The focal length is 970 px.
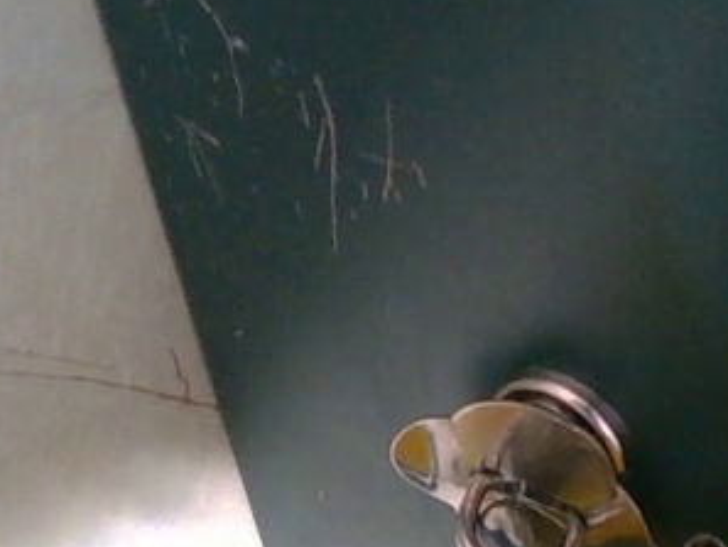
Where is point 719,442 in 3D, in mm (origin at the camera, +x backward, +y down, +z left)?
(-61, 11, -23)

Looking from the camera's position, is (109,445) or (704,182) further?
(109,445)

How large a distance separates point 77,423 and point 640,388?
54 millimetres

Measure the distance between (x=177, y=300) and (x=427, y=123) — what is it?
43 mm

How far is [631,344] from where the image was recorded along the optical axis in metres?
0.062

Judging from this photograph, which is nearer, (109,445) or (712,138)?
(712,138)

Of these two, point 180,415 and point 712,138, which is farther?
point 180,415

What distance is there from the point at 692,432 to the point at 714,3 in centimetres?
2.9

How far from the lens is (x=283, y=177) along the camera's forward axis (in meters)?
0.075

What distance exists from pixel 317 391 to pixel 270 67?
0.035m

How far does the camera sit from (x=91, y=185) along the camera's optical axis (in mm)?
83

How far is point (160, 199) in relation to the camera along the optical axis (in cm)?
8.8

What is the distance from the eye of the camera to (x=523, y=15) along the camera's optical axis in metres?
0.053

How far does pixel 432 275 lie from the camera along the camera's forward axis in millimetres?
71

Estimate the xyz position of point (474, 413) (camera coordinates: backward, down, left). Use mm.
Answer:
(-72, 11, -8)

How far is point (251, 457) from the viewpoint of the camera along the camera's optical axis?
0.112 m

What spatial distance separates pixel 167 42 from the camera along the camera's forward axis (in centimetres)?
7.3

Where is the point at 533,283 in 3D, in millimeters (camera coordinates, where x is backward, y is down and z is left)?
(-65, 1, -12)

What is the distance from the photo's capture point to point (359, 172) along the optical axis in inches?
2.74

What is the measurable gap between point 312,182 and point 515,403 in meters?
0.022
